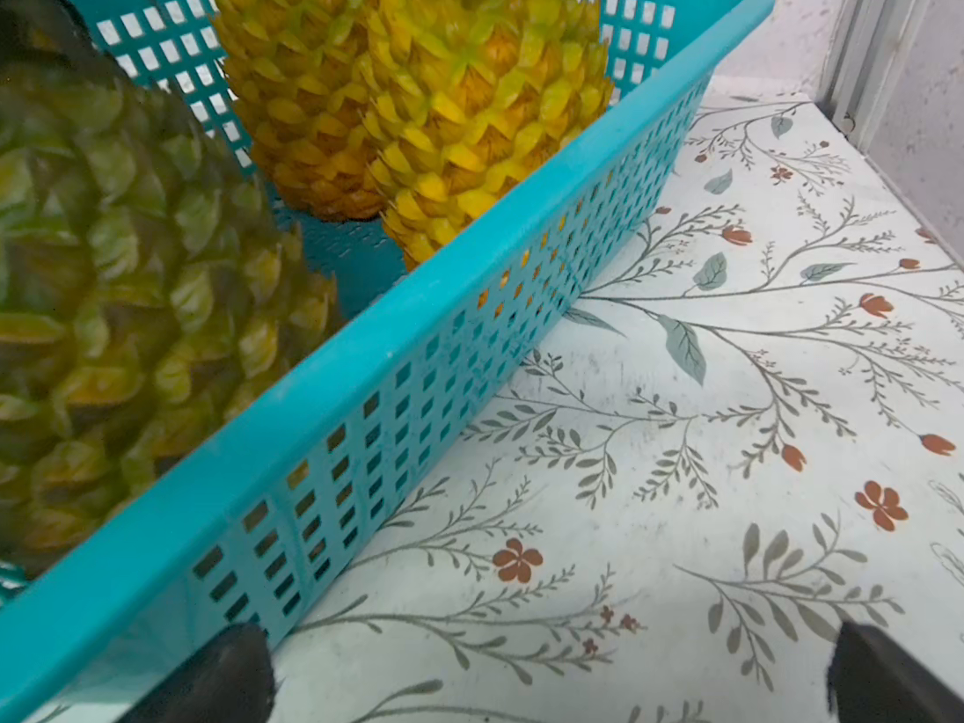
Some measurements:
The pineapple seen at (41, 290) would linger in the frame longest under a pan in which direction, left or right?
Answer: left
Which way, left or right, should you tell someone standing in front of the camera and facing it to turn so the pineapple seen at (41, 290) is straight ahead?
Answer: right
